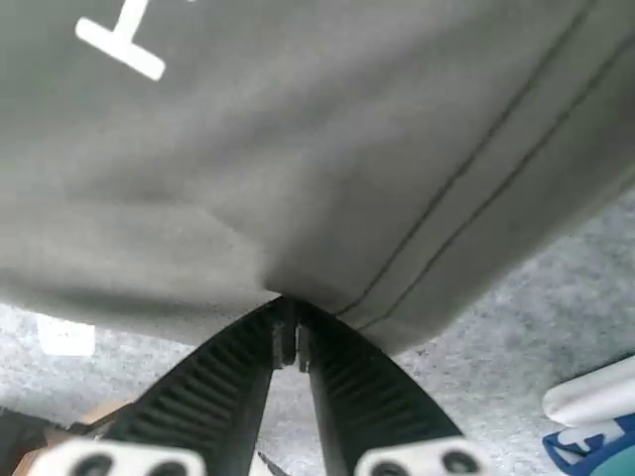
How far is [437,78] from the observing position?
0.09m

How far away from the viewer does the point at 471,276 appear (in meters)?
0.12

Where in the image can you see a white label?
[64,337]

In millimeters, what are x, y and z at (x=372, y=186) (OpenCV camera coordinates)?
(11, -13, 110)

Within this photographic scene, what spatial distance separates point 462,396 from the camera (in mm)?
175

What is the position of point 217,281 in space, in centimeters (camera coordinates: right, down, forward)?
(-3.5, 1.3, 14.1)

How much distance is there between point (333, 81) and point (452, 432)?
74 millimetres

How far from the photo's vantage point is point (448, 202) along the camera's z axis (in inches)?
4.34

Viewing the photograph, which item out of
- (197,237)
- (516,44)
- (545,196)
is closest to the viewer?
(516,44)

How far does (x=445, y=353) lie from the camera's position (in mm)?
159

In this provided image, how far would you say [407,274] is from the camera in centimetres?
12.8

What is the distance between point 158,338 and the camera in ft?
0.60

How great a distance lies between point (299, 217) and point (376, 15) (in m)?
0.05

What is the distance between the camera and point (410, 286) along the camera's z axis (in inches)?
5.14

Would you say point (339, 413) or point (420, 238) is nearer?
point (339, 413)

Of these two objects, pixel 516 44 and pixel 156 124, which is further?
pixel 156 124

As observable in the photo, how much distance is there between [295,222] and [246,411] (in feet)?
0.16

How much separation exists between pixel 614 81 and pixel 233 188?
0.09 metres
